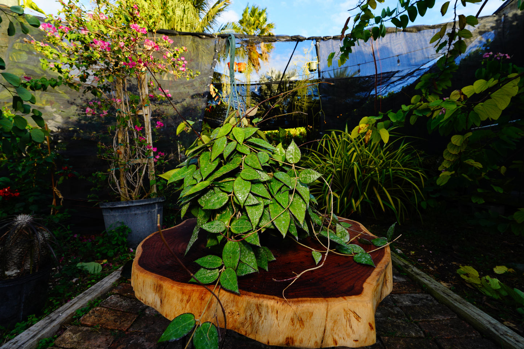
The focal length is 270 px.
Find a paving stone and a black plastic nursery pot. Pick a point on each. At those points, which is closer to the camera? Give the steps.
Paving stone: pixel (448, 328), depth ≈ 90.2 cm
Black plastic nursery pot: pixel (133, 217), depth ≈ 159.3 cm
Depths: 90.2 < 159.3
Answer: paving stone
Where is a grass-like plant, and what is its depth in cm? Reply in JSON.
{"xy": [367, 175], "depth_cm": 173.0}
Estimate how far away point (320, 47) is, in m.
2.322
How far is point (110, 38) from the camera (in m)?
1.578
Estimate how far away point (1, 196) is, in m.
1.417
